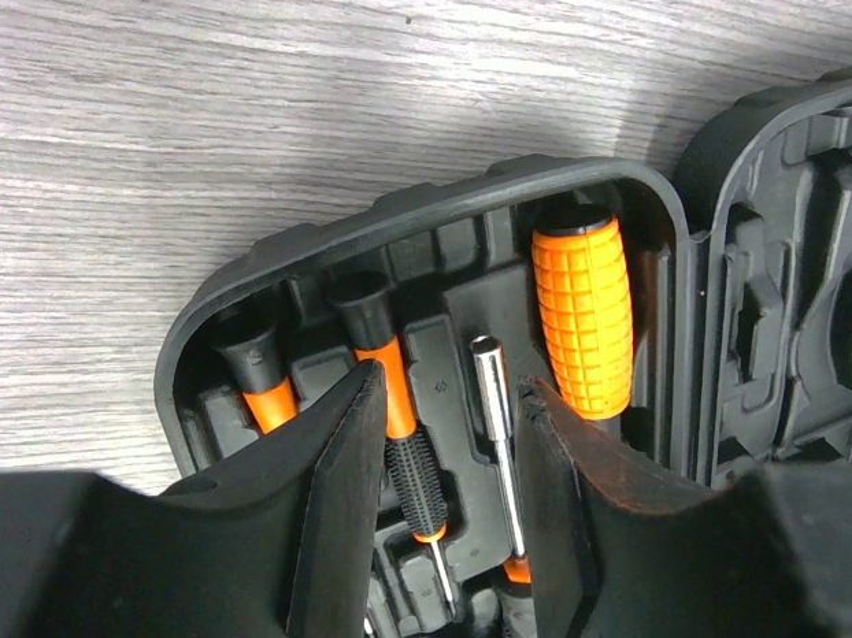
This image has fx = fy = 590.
Prompt: If I tell someone standing where the camera is to look right of the orange ribbed handle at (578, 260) to find the tool kit, is that correct advice?
Response: yes

Prompt: Is the tool kit neither right of the centre nor in the exact middle of the photo?
Response: no

Prompt: If you ran np.flipud on the photo, which side would the orange ribbed handle appear on, left or right?
Response: right

